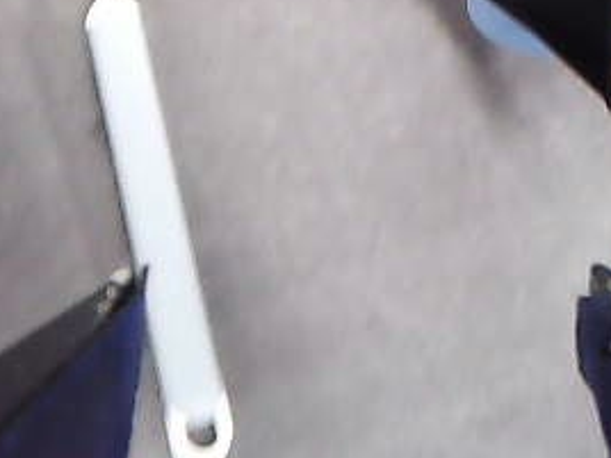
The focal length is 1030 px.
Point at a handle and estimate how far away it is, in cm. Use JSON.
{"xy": [194, 399], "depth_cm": 33.4}
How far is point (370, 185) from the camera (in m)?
0.401
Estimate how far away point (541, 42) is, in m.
0.383
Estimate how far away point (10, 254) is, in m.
0.345
